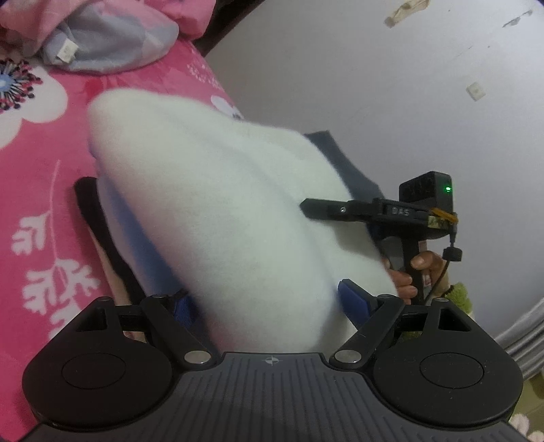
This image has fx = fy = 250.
please estimate depth for pixel (370, 34)
Give it in centimeters. Return JSON. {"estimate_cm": 105.1}
If I'm looking through this camera, how far away is pixel (83, 237) in centimeters? Return JSON. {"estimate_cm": 16.8}
need distance pixel (410, 137) to pixel (370, 34)
Give it in centimeters. Return JSON. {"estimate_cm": 64.6}
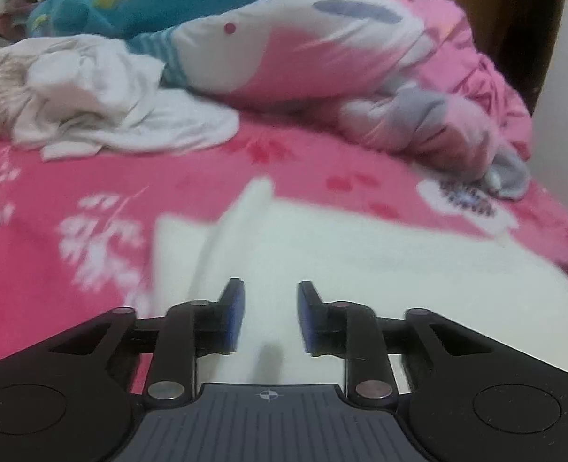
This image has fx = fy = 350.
please estimate depth for pixel (551, 146)
Give it in centimeters. Return JSON. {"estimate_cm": 157.7}
If I'm looking through this camera, how far away is pixel (207, 328) in centimeters? Return JSON. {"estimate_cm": 9.6}
need distance pixel (207, 328) to pixel (140, 330)
Give it in centimeters. Return JSON. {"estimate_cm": 1.9}
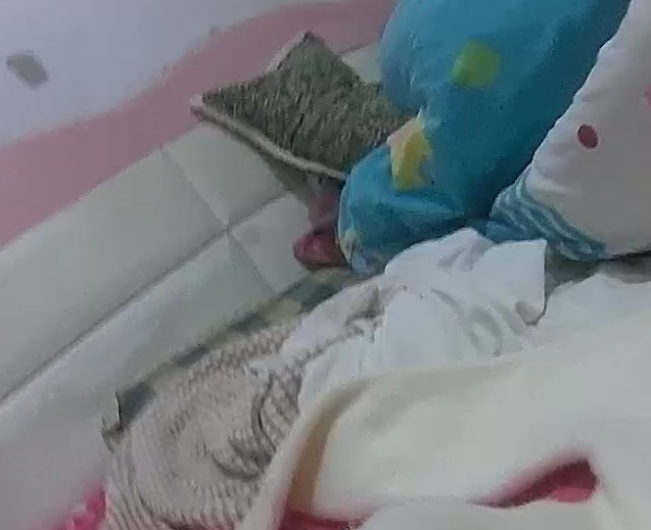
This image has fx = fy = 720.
please estimate depth for pixel (240, 462)
Give it in centimeters. Return JSON. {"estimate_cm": 70.8}
If I'm looking through this camera, how far away is pixel (148, 284) in centimeters? Return JSON. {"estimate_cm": 115.1}
need distance pixel (148, 284) to pixel (558, 483)
Give it in centimeters. Return JSON. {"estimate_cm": 83.7}
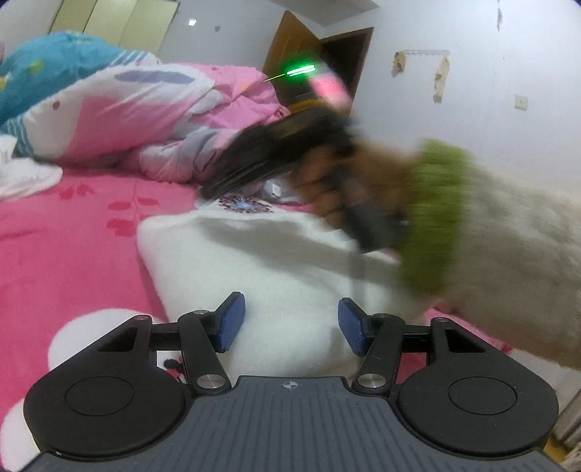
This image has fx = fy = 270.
please estimate depth for pixel (118, 199)
Give it in centimeters. Return JSON. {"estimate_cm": 42.9}
If I'm looking through this camera, how far away is pixel (439, 344) in centimeters? Return JSON. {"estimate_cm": 7.4}
need distance pixel (354, 156) to pixel (118, 199)
Give it in centimeters. Return JSON. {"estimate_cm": 43.5}
